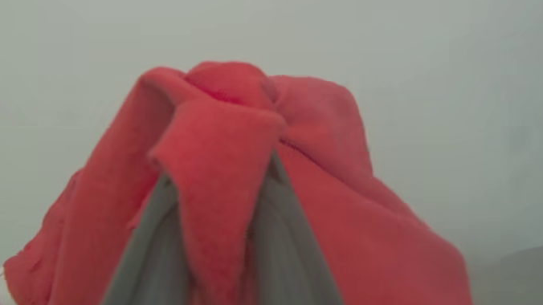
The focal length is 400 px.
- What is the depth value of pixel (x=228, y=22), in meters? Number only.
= 0.438
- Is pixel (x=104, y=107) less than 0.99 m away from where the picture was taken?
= Yes.
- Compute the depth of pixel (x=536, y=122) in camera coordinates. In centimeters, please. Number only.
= 68.0
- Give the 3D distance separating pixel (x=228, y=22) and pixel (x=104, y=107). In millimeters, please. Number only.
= 171
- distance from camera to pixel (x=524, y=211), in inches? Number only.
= 29.3
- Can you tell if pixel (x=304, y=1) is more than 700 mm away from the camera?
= No.
